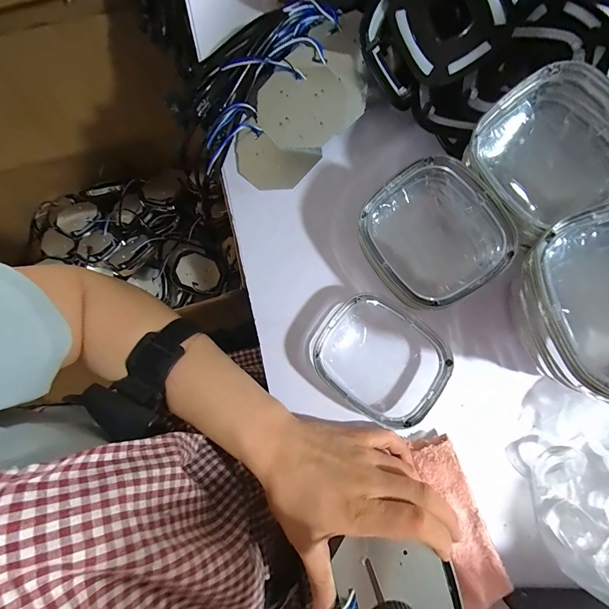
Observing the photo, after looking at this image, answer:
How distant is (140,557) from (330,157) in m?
0.366

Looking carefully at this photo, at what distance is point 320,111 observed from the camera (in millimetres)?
340

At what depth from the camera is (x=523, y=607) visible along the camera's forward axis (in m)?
0.249

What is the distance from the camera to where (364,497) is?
9.12 inches

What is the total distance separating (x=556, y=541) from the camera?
0.283 m

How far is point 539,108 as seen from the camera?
0.261 metres

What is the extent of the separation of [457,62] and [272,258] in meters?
0.264

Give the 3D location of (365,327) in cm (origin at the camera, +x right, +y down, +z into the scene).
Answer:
(6.0, 2.3, 31.0)

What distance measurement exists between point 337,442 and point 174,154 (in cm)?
85.4

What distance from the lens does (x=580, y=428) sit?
0.957 ft

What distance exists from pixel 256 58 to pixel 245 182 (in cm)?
13.1

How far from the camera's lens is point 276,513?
238mm

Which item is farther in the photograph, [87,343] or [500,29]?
[500,29]

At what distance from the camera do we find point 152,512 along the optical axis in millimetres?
188

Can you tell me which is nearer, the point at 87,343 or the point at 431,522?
the point at 431,522

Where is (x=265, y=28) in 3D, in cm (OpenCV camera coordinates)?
(-4.3, -30.1, 34.1)

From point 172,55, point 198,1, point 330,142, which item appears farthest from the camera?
point 172,55

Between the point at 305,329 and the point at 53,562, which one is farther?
the point at 305,329

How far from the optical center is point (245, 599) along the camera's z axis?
22.1 cm

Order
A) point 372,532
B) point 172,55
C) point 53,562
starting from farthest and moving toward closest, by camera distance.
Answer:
point 172,55 > point 372,532 > point 53,562

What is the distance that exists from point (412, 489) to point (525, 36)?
0.412m

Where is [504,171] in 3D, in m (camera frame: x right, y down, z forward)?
(0.183, -0.121, 0.286)

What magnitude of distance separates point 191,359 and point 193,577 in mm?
141
